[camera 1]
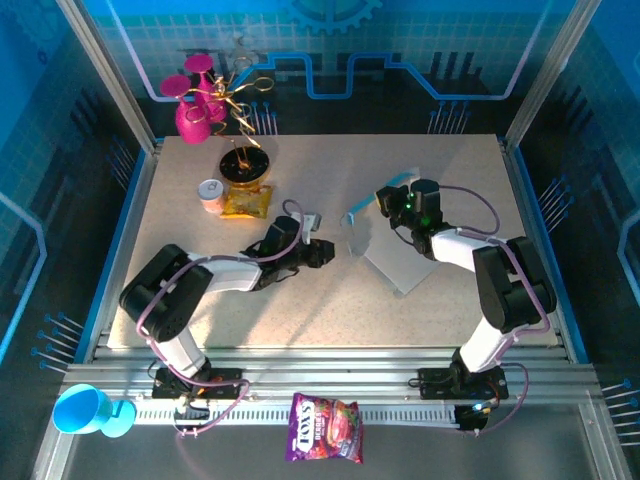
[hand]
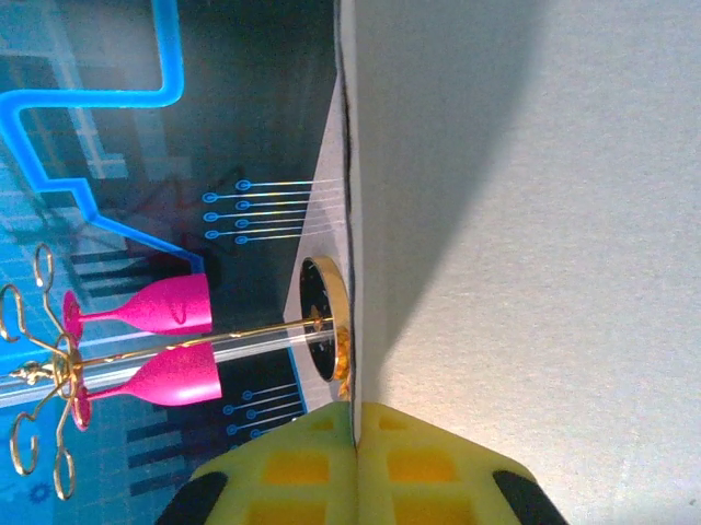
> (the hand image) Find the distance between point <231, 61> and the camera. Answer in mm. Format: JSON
{"value_mm": 372}
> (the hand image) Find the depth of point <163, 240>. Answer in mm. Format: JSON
{"value_mm": 547}
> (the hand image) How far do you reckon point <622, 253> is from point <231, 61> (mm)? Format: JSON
{"value_mm": 345}
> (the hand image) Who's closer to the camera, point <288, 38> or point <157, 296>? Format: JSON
{"value": "point <288, 38>"}
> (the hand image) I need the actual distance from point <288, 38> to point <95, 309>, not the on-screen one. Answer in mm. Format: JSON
{"value_mm": 496}
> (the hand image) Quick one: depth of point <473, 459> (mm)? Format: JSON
{"value_mm": 67}
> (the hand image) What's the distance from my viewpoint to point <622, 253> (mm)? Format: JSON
{"value_mm": 156}
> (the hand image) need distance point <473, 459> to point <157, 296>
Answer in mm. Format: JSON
{"value_mm": 555}
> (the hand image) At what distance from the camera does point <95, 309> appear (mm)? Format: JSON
{"value_mm": 633}
